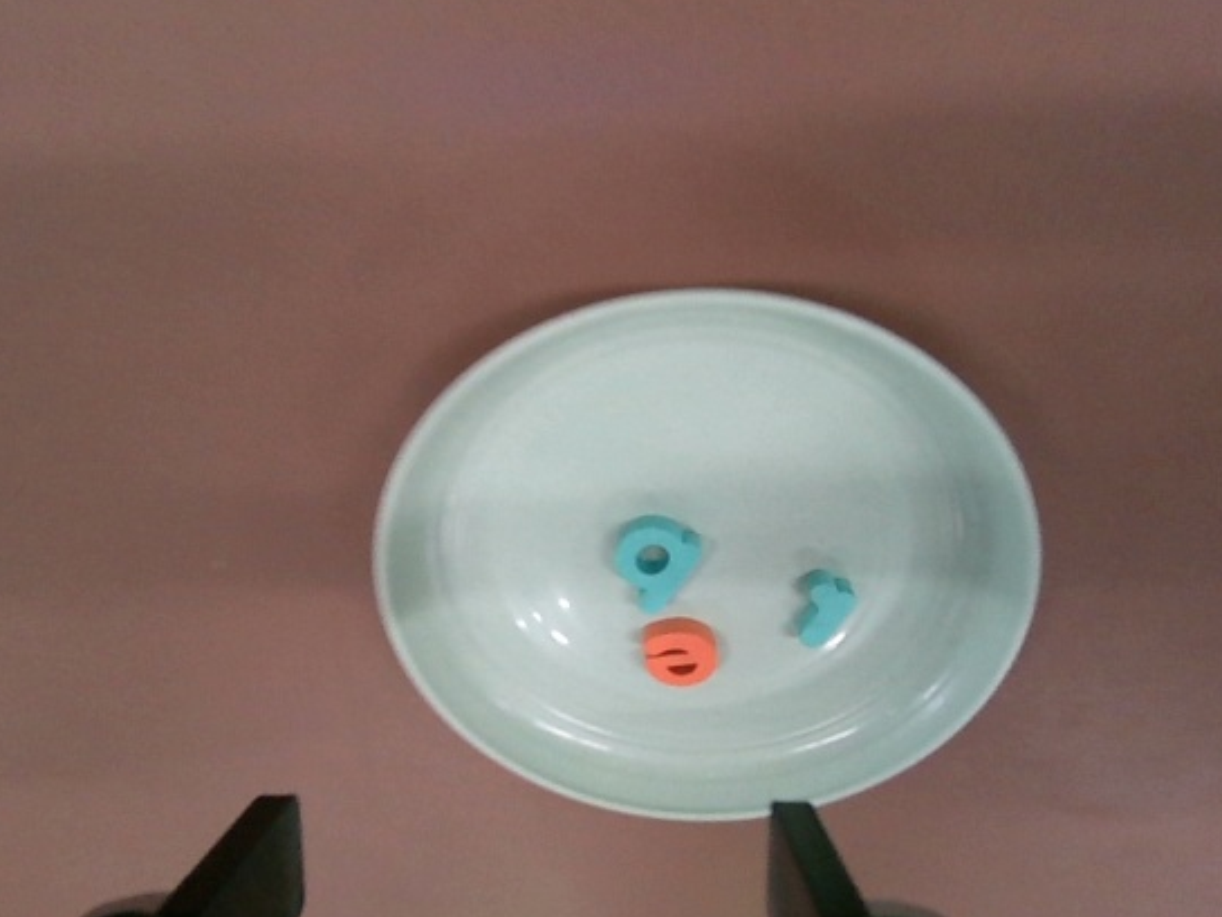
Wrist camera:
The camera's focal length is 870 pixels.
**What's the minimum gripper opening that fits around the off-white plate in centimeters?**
19.4 centimetres

